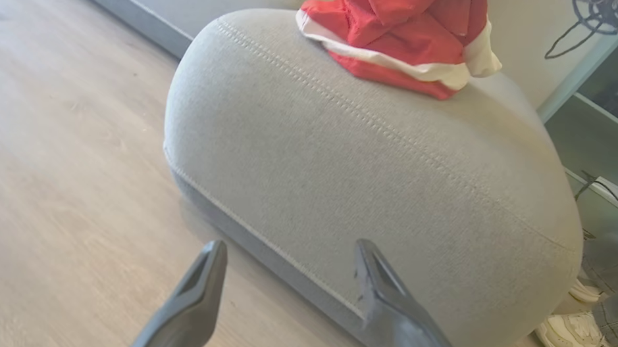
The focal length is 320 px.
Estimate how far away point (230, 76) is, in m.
0.387
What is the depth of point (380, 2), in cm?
32.8
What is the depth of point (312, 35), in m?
0.383
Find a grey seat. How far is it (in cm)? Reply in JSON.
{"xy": [374, 181], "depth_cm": 35.6}
